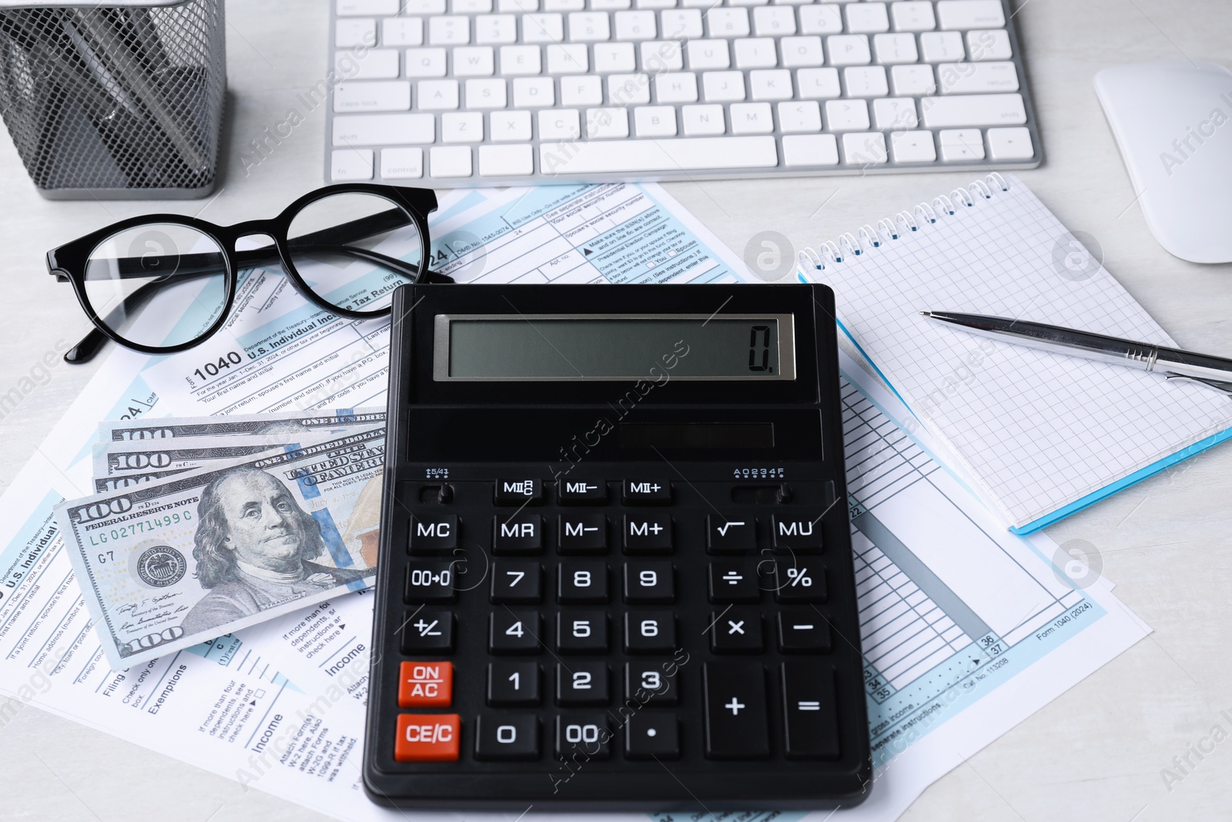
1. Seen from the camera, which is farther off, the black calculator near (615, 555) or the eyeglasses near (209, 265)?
eyeglasses
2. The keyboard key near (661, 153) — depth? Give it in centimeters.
50.0
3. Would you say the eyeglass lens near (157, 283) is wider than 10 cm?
no
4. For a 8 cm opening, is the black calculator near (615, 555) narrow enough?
no
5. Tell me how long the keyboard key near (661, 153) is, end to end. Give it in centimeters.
9.4
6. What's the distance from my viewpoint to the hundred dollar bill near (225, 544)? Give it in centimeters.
42.7
